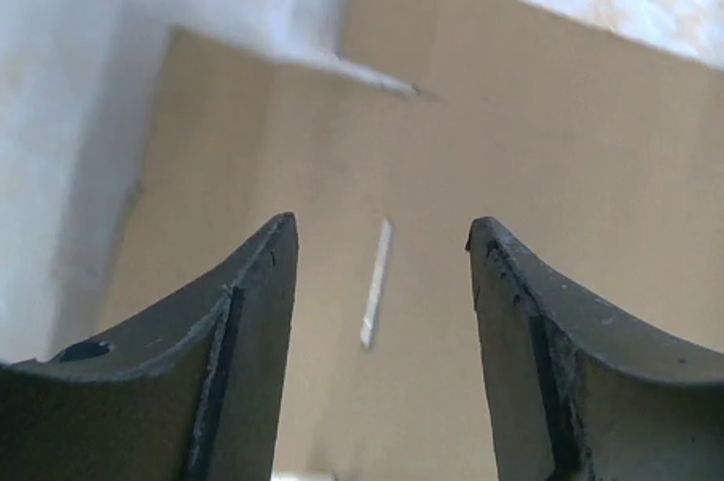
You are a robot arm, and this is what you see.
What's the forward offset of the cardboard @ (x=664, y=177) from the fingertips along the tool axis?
0.138 metres
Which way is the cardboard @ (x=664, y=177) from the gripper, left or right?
right
